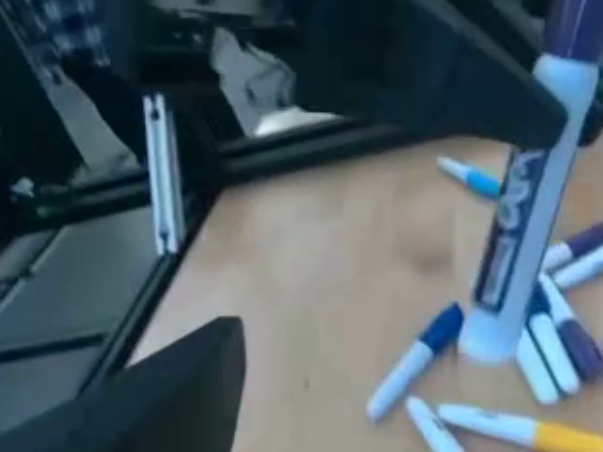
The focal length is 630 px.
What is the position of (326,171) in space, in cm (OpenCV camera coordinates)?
(2.5, -5.1, 60.4)

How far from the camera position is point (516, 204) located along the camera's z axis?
167 mm

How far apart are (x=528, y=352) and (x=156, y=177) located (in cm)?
37.4

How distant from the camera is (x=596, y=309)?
33.3cm

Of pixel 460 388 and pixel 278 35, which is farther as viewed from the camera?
pixel 460 388

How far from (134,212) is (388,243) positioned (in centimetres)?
31.5

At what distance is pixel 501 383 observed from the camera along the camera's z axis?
1.026ft

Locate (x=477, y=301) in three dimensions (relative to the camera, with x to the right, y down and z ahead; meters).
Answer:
(0.051, 0.022, 0.180)

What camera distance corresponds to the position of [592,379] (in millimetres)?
293

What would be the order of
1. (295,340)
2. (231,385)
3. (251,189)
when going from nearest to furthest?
(231,385) < (295,340) < (251,189)

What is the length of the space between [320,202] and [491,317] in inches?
15.00

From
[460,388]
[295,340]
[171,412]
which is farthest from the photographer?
[295,340]

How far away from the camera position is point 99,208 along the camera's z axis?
0.692m

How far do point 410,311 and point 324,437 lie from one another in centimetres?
10.1

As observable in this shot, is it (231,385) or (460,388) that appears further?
(460,388)

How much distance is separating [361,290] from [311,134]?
255 mm

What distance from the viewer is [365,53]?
0.182 metres

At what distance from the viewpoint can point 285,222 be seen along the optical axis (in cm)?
54.3

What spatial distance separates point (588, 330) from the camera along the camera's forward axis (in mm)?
321

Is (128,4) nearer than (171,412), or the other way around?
(171,412)

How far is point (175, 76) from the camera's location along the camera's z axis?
0.597 feet

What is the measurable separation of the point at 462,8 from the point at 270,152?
0.452 m

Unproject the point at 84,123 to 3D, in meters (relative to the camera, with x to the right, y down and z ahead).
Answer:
(-1.176, -0.558, 3.636)
